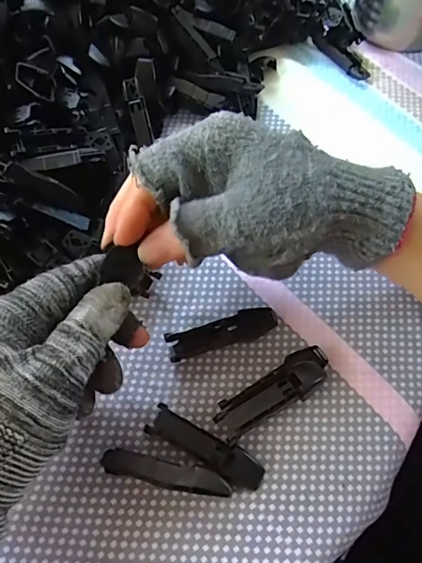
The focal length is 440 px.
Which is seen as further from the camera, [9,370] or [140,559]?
[140,559]

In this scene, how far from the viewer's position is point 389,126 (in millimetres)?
357

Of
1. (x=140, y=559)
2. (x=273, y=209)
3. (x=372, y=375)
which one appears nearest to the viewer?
(x=273, y=209)

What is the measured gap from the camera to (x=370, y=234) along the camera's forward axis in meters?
0.217

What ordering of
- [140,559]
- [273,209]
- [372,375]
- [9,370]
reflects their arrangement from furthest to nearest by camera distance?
[372,375] > [140,559] > [273,209] > [9,370]

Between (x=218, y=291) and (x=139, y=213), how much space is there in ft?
0.338

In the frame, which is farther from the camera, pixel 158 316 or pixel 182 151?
pixel 158 316

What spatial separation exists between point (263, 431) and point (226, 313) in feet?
0.249

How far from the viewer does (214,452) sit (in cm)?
23.5

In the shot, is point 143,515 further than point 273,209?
Yes

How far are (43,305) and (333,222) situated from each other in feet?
0.449

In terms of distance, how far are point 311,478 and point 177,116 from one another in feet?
0.942

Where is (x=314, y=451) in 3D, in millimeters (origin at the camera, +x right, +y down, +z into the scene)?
(59, 96, 247)

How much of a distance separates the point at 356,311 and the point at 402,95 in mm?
211

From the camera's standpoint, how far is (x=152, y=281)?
289mm

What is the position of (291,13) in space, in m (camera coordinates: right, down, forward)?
(0.071, -0.237, 0.385)

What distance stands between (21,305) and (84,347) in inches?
1.28

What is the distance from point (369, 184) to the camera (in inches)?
8.22

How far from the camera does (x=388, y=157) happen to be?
372 mm

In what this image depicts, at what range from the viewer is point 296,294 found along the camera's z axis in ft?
0.950

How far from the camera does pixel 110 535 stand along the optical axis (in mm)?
228

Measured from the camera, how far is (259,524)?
230mm

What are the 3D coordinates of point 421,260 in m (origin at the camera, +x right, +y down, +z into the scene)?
(0.114, -0.011, 0.235)
